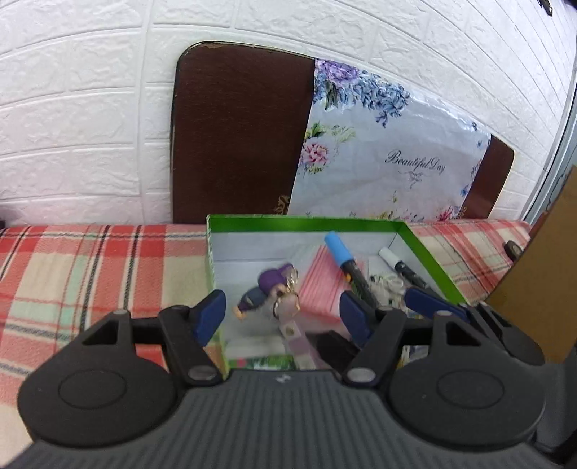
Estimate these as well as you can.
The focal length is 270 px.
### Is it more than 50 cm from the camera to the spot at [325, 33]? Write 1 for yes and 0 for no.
0

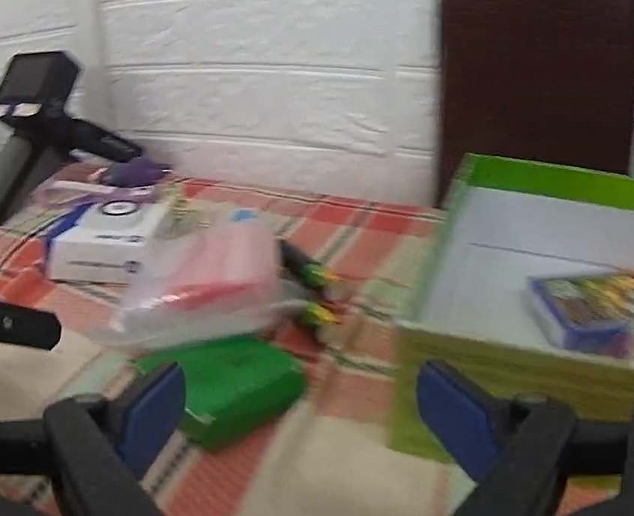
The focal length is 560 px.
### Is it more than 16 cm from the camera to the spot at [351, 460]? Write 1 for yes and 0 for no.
1

